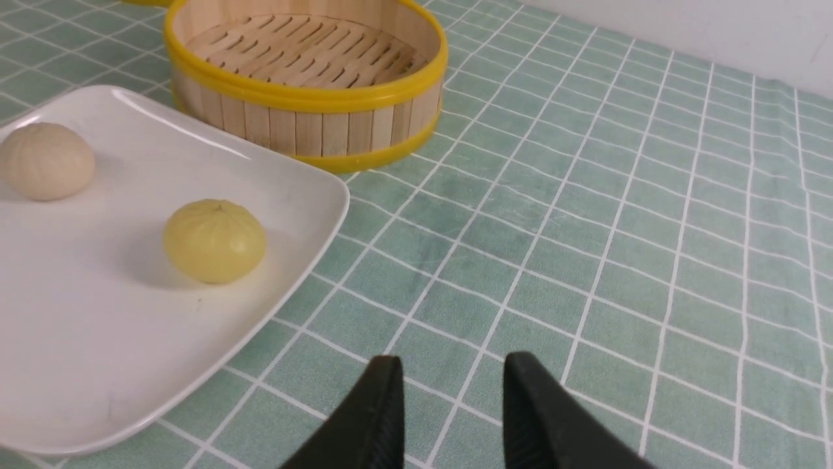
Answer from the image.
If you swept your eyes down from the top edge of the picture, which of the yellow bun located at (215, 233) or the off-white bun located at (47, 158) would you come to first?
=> The off-white bun
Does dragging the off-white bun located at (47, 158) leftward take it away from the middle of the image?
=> Yes
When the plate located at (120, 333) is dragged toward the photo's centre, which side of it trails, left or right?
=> Left
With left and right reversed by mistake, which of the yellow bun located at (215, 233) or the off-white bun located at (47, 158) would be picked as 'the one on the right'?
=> The off-white bun
